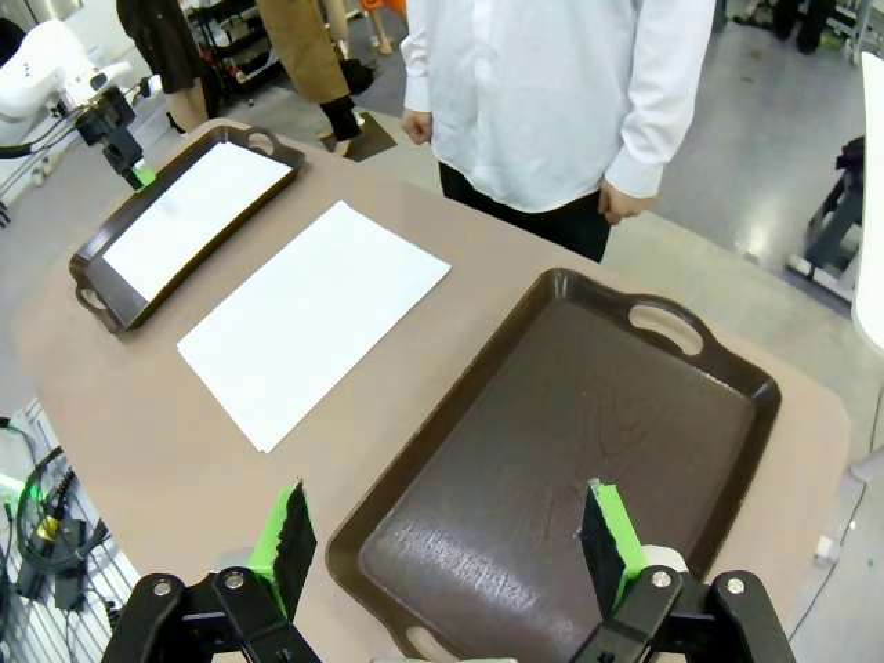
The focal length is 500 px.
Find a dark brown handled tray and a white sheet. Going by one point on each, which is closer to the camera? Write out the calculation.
Dark brown handled tray: at (459, 549), depth ≈ 42.6 cm
White sheet: at (278, 344), depth ≈ 60.6 cm
Comparison: 42.6 < 60.6
Closer to the camera: dark brown handled tray
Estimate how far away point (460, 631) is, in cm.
38.7
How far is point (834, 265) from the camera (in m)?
1.290
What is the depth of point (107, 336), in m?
0.685
